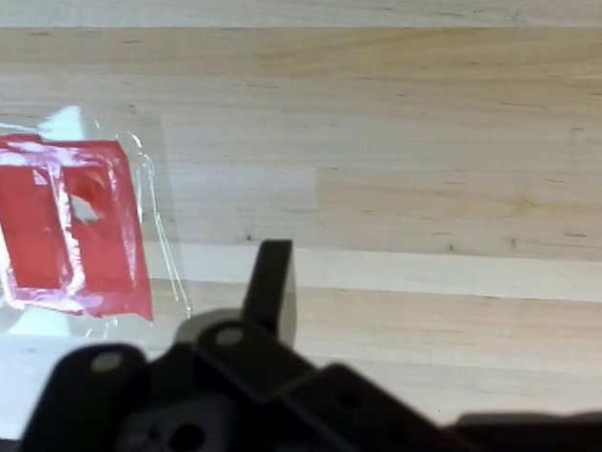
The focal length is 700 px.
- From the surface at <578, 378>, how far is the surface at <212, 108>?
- 0.35 m
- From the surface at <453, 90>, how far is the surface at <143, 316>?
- 0.32 m
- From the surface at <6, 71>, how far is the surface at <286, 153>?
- 0.21 m
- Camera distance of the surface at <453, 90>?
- 0.45 m
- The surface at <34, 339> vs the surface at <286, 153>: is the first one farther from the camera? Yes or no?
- yes
